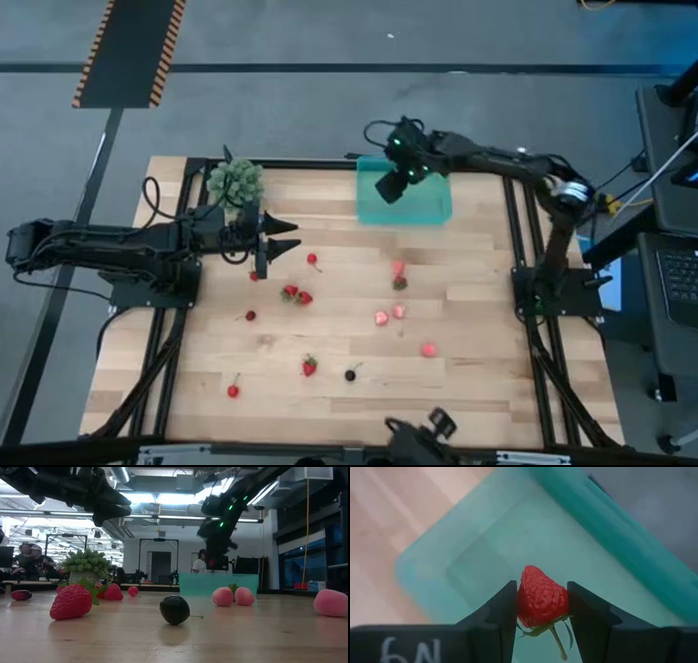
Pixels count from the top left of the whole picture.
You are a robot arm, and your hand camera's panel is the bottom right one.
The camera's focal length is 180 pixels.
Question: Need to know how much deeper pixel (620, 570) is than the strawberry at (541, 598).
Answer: Estimated 112 mm.

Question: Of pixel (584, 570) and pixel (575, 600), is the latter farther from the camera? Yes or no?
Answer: No

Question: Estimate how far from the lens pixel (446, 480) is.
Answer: Close to 233 mm.

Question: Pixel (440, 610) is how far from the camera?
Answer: Pixel (440, 610) sits about 211 mm away.

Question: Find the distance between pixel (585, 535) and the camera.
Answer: It's 213 mm away.

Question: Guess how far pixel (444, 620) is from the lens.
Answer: I'd say 209 mm.

